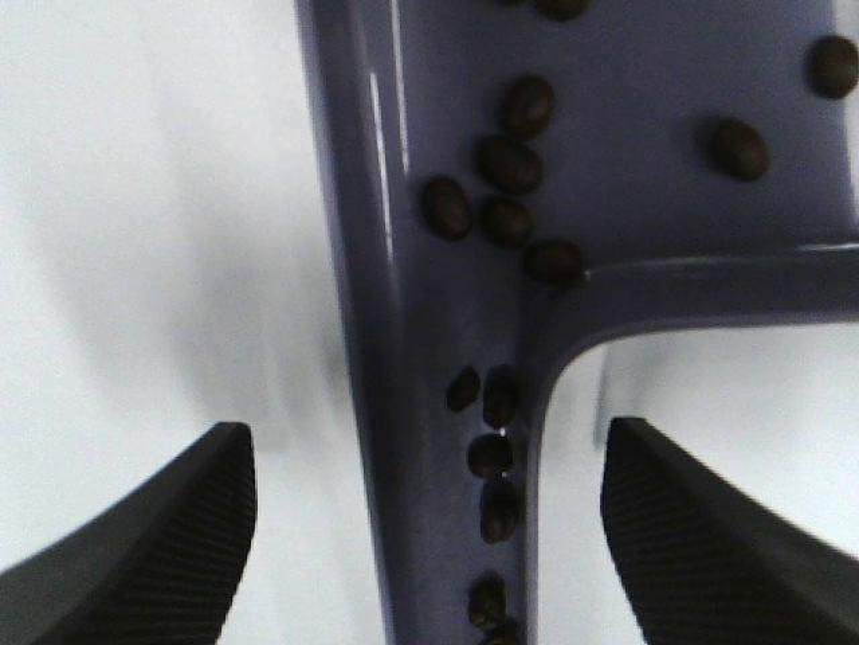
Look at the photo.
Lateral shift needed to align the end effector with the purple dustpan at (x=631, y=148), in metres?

Right 0.036 metres.

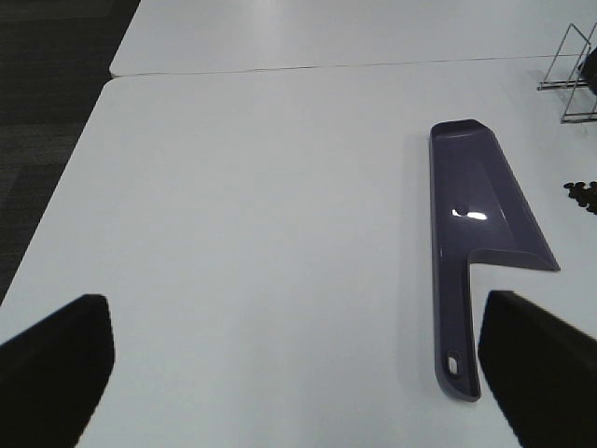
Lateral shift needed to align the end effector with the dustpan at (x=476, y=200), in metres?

Right 0.189 metres.

